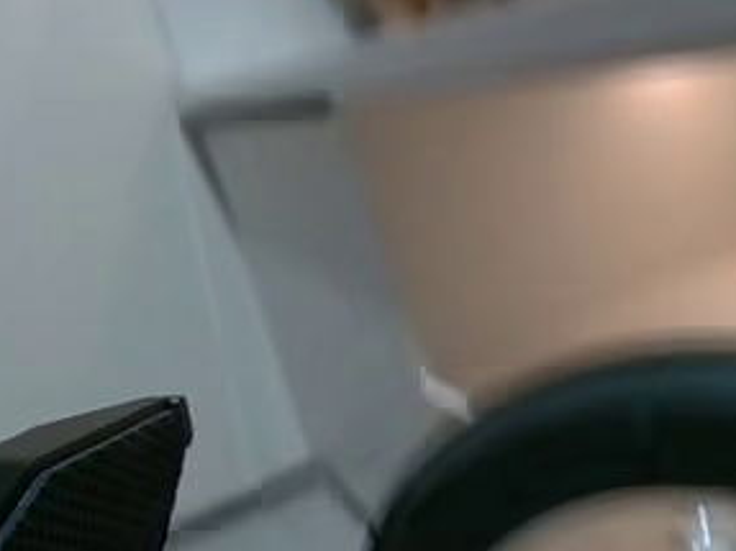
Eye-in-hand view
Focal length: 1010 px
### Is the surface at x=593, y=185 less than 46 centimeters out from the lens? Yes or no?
no

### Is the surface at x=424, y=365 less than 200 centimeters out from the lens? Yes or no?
yes

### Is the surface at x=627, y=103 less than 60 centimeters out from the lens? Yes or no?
no

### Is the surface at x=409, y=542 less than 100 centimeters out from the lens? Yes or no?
yes

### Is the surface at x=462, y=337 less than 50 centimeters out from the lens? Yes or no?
no

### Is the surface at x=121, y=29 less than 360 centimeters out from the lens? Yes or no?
yes

